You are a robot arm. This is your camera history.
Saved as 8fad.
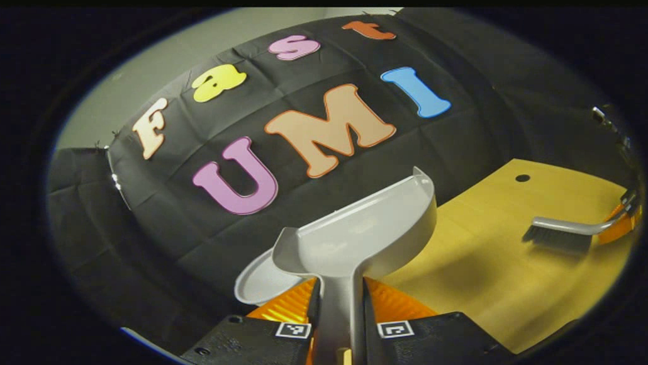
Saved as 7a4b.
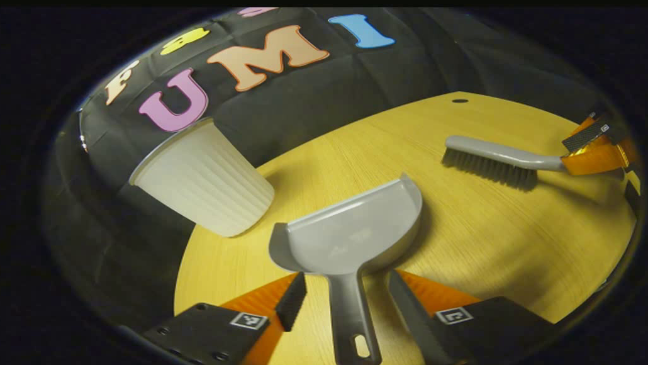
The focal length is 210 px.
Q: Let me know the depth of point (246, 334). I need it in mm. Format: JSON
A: {"estimate_mm": 56}
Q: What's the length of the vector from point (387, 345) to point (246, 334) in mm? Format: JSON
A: {"estimate_mm": 130}
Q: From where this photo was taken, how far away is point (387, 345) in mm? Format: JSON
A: {"estimate_mm": 108}
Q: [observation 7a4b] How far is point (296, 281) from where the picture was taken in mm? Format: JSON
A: {"estimate_mm": 121}
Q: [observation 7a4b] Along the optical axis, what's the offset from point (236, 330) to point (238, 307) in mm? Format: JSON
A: {"estimate_mm": 26}
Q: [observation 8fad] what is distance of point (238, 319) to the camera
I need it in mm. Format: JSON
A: {"estimate_mm": 64}
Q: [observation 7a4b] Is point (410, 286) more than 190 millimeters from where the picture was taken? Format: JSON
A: {"estimate": false}
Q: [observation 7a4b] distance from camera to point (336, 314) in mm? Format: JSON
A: {"estimate_mm": 113}
